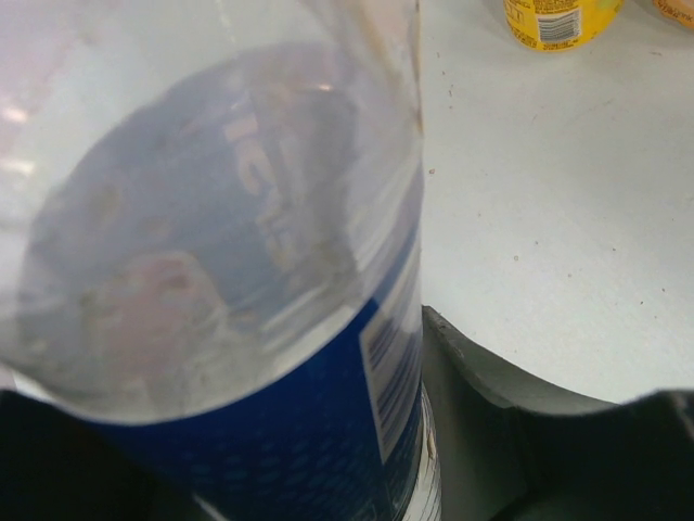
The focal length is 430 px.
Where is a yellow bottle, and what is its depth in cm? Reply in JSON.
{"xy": [548, 26], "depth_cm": 24.3}
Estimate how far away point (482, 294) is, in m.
0.288
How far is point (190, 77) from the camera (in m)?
0.275
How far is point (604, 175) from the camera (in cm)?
25.7
